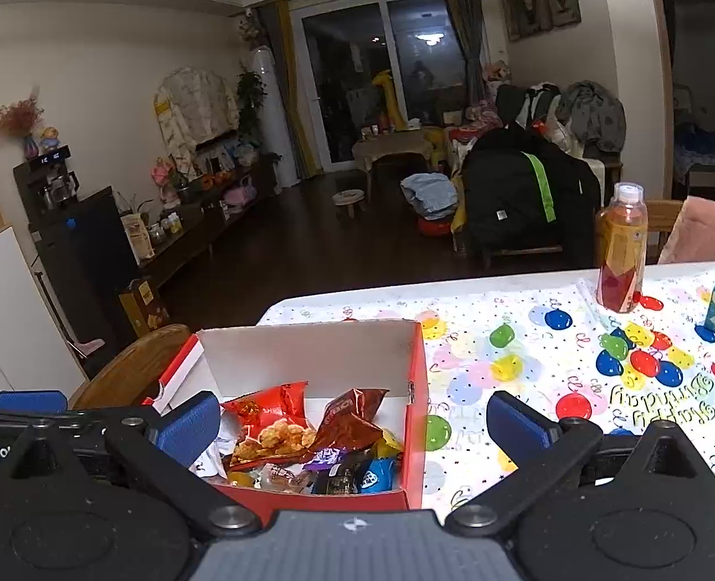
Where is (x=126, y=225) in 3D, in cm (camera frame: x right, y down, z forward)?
(-147.5, -42.3, 234.0)

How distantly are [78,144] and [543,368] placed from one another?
2.836 metres

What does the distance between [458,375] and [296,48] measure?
506.7 centimetres

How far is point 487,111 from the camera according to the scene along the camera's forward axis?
408.2cm

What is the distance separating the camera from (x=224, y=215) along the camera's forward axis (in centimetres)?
346.6

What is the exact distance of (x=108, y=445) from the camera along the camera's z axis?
0.073m

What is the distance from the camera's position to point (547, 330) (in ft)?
1.766

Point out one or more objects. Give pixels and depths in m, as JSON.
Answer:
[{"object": "bottle", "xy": [622, 248], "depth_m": 0.494}, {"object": "balloon-print tablecloth", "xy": [525, 348], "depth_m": 0.517}]

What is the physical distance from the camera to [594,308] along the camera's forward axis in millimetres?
545

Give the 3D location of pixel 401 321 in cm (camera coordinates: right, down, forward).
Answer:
(4.6, 3.3, 43.7)

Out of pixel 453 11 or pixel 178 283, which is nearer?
pixel 178 283

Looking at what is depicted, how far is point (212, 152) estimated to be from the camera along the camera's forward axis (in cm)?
379.3

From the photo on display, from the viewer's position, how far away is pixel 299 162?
192.97 inches

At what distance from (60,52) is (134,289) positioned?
5.658 feet

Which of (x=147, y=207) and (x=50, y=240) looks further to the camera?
(x=147, y=207)

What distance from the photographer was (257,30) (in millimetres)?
4154

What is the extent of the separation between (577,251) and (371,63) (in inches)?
146.45

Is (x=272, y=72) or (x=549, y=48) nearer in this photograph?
(x=549, y=48)
